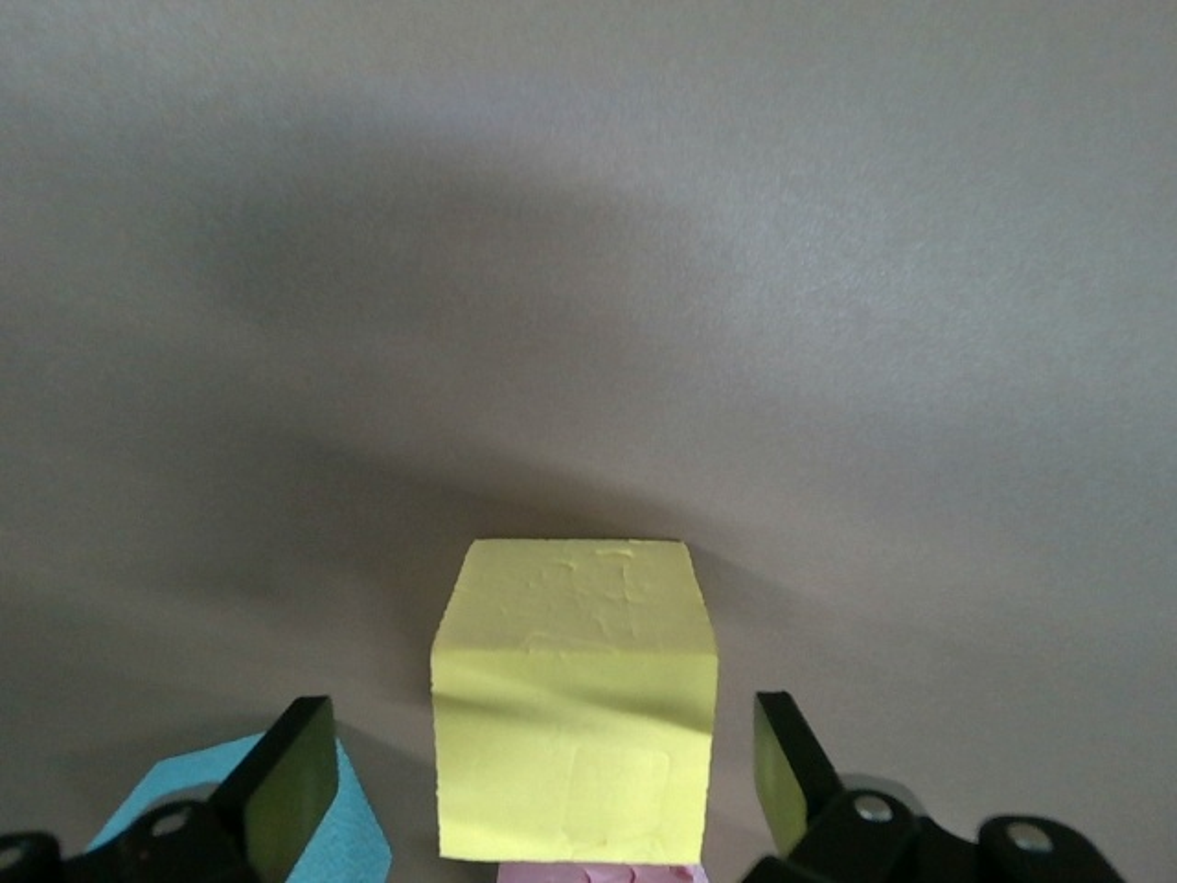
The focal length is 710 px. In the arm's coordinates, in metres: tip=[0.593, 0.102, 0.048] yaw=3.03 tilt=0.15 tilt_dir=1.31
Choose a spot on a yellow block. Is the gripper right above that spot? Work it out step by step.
Yellow block: pixel (578, 666)
Spot straight below the gripper: (545, 703)
Offset right in the picture ≈ 0.008 m
Offset up in the picture ≈ 0.016 m
Picture right, in the arm's axes = (cos(yaw), sin(yaw)) = (cos(3.03), sin(3.03)) = (-0.994, 0.111)
Picture up, in the arm's axes = (-sin(yaw), cos(yaw)) = (-0.111, -0.994)
Move = offset right · picture right + offset up · picture up = 0.008 · (-0.994, 0.111) + 0.016 · (-0.111, -0.994) = (-0.010, -0.015) m
Goal = tip + move = (0.593, 0.102) + (-0.010, -0.015) = (0.583, 0.087) m
Distance to move = √((-0.010)² + (-0.015)²) = 0.018 m
Lined up (within 0.02 m)? 0.018 < 0.02, so yes
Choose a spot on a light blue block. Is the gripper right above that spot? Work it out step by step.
Light blue block: pixel (350, 847)
Spot straight below the gripper: (545, 703)
Offset right in the picture ≈ -0.064 m
Offset up in the picture ≈ -0.075 m
Picture right, in the arm's axes = (cos(yaw), sin(yaw)) = (cos(3.03), sin(3.03)) = (-0.994, 0.111)
Picture up, in the arm's axes = (-sin(yaw), cos(yaw)) = (-0.111, -0.994)
Move = offset right · picture right + offset up · picture up = -0.064 · (-0.994, 0.111) + (-0.075) · (-0.111, -0.994) = (0.072, 0.067) m
Goal = tip + move = (0.593, 0.102) + (0.072, 0.067) = (0.665, 0.169) m
Distance to move = √(0.072² + 0.067²) = 0.098 m
Lined up (within 0.02 m)? 0.098 ≥ 0.02, so no
